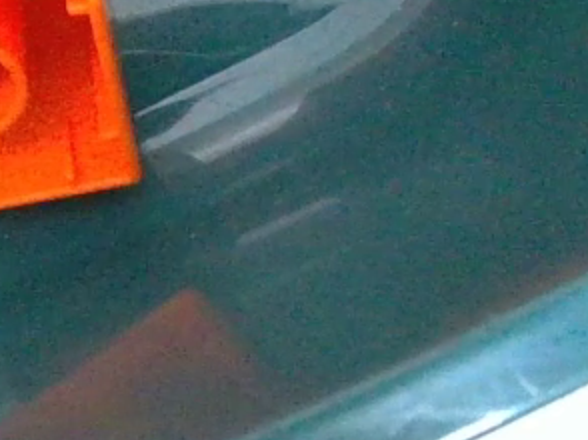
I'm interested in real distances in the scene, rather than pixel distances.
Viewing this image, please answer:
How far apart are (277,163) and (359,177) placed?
1.8cm

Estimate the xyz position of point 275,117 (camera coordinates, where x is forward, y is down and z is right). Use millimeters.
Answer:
(90, -12, -2)

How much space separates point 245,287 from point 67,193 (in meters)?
0.035

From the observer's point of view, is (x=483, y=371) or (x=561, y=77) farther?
(x=561, y=77)

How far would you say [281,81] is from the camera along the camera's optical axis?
91 millimetres

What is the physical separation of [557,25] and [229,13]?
0.040 m

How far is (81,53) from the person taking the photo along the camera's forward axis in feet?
0.275

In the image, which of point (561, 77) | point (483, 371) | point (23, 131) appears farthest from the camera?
point (23, 131)

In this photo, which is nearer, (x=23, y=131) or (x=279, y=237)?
(x=279, y=237)

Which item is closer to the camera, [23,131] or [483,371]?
[483,371]

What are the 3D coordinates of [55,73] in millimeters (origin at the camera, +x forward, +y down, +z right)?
(84, -16, -26)

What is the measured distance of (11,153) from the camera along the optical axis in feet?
0.275

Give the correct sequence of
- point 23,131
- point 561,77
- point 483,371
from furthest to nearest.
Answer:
point 23,131 → point 561,77 → point 483,371

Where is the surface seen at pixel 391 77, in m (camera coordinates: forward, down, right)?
(0.086, -0.015, 0.010)

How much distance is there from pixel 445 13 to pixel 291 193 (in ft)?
0.095

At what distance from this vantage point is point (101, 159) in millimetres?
84

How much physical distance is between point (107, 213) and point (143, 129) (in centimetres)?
1.1

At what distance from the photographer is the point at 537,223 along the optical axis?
0.045 metres

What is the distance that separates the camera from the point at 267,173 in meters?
0.083

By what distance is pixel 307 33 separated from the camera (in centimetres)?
9.2

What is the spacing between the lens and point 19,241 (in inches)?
3.44

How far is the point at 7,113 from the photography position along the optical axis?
0.249 ft
